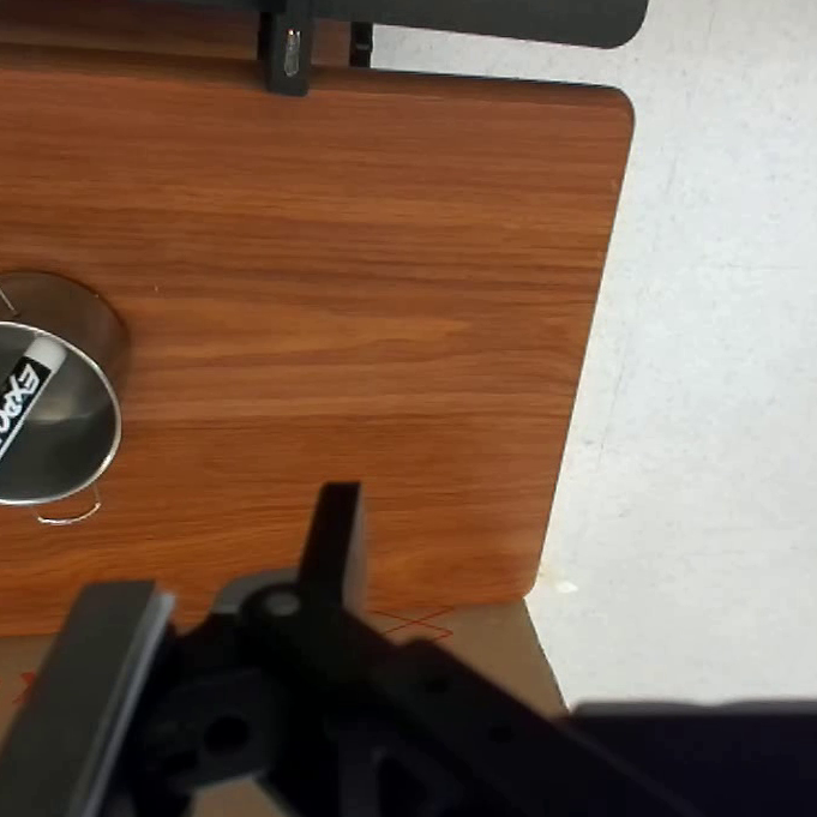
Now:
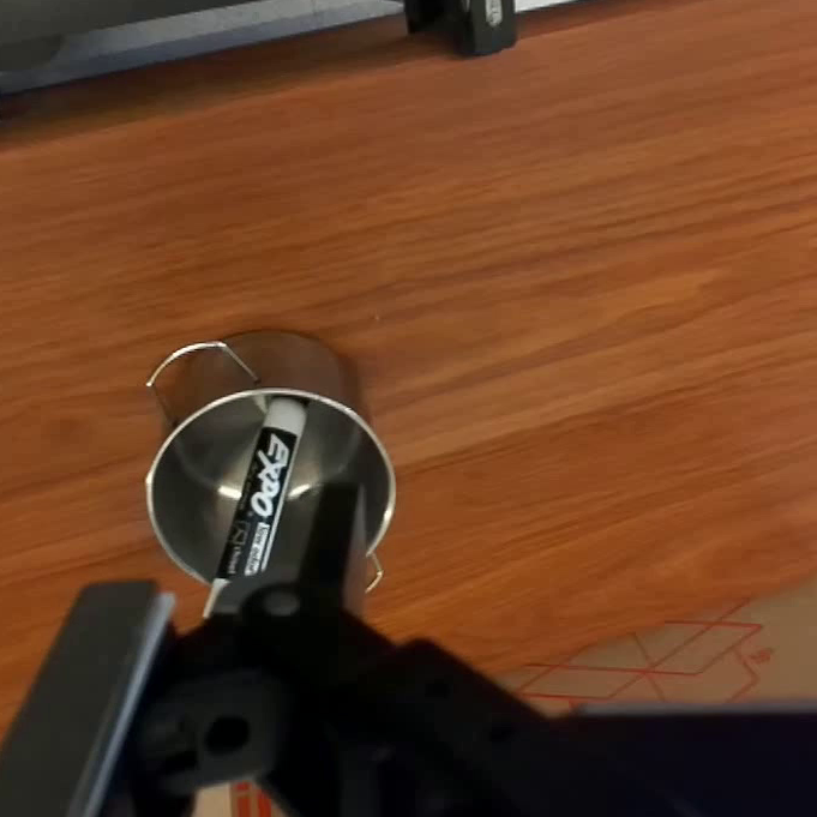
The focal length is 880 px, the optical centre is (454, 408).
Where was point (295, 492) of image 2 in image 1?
[44, 419]
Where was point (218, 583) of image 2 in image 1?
out of view
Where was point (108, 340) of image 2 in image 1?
out of view
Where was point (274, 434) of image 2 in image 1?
[29, 364]
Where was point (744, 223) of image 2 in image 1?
[491, 291]
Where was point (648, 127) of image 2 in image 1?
[419, 192]
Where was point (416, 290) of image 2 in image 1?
[196, 274]
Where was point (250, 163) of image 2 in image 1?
[62, 129]
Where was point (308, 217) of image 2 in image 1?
[108, 188]
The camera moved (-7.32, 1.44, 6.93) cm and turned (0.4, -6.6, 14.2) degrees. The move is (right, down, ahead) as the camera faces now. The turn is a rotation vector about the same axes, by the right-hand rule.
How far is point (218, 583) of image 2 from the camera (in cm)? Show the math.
Same point in image 1: out of view, so can't triangulate
Depth by eye ~ 34.1 cm
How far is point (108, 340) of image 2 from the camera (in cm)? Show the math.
Same point in image 1: out of view, so can't triangulate
Depth by eye ~ 36.4 cm
